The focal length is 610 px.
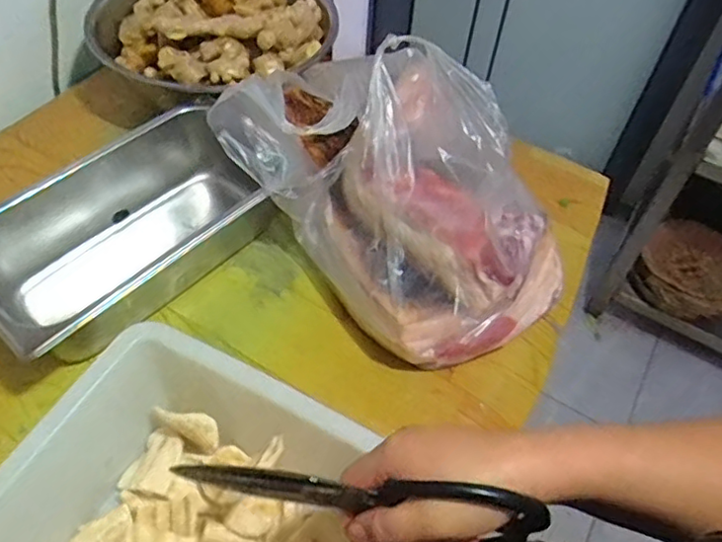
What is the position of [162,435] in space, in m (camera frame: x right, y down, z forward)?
(-0.174, 0.144, 0.540)

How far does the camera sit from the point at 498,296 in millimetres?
560

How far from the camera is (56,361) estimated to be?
1.921 feet

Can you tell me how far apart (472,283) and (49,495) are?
0.39m

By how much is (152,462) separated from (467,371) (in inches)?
11.95

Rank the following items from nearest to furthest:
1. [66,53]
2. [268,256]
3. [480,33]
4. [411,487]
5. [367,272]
1. [411,487]
2. [367,272]
3. [268,256]
4. [66,53]
5. [480,33]

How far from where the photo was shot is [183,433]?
0.52 meters

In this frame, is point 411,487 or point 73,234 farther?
point 73,234

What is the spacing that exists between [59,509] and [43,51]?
63.9 centimetres

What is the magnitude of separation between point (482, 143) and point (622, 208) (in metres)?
1.45

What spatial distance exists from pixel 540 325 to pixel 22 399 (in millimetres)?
513

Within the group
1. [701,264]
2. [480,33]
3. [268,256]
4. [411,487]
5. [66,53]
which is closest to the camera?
[411,487]

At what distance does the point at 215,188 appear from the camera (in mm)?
745

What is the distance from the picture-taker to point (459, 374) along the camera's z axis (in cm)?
61.3

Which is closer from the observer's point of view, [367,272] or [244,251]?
[367,272]

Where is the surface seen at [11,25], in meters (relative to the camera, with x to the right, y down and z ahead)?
(-0.460, -0.324, 0.779)

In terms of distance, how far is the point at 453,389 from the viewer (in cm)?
60.5

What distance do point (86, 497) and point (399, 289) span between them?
32.2 centimetres

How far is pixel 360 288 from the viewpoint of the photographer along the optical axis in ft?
1.99

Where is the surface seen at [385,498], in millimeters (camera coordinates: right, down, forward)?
(13, 124, 341)

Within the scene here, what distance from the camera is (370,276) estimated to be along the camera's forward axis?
1.990ft

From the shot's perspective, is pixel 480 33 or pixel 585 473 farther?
pixel 480 33

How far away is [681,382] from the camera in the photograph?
1.52 meters
